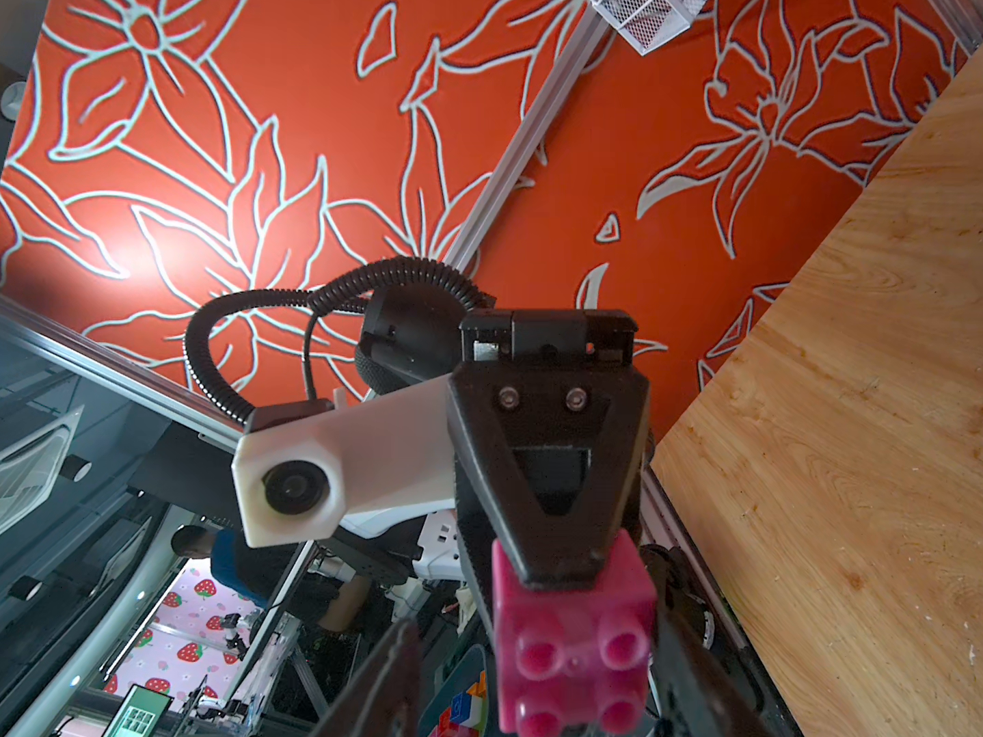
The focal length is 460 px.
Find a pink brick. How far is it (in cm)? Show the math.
Location: (570, 638)
Edge pixels: (495, 643), (651, 633)
Apparent size = sqrt((651 - 495)**2 + (643 - 633)**2) = 156 px
Actual size ~ 3.0 cm
Depth = focal length * actual size / apparent size = 460 * 3.0 / 156 = 8.8 cm
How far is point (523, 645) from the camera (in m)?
0.084
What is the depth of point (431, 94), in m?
0.597
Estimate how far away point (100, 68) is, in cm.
53.8
